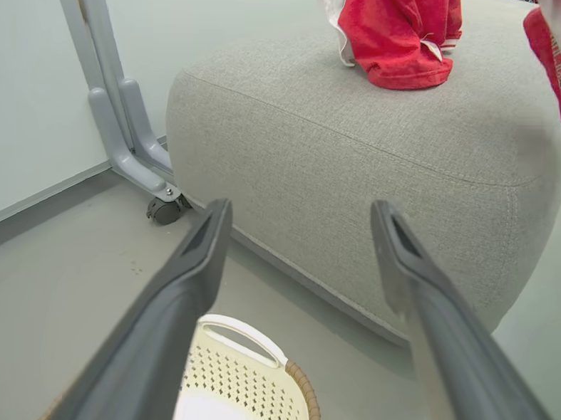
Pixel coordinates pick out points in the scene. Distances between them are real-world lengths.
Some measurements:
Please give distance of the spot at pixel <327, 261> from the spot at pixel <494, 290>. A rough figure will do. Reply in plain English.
Best guess: 186 mm.
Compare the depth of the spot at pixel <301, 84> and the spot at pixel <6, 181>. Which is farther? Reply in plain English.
It would be the spot at pixel <6, 181>.
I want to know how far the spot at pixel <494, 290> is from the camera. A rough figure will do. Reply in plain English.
Close to 352 mm.
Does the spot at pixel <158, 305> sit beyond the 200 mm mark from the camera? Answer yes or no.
no
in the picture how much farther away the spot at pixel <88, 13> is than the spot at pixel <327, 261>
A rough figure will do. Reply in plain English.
Roughly 168 mm farther from the camera.
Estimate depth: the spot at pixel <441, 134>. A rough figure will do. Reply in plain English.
353 mm.
